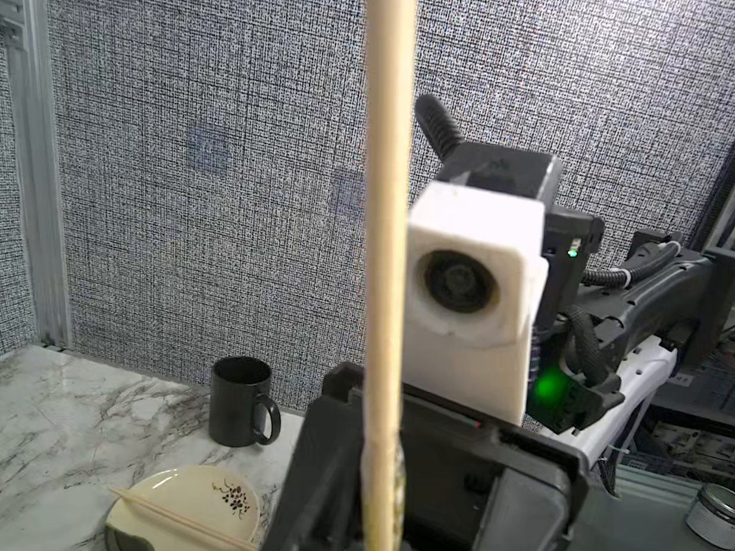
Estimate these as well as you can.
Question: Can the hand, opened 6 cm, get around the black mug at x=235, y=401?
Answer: No

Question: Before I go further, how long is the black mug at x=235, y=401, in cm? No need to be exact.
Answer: Around 12 cm

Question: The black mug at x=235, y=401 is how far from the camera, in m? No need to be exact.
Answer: Around 0.53 m

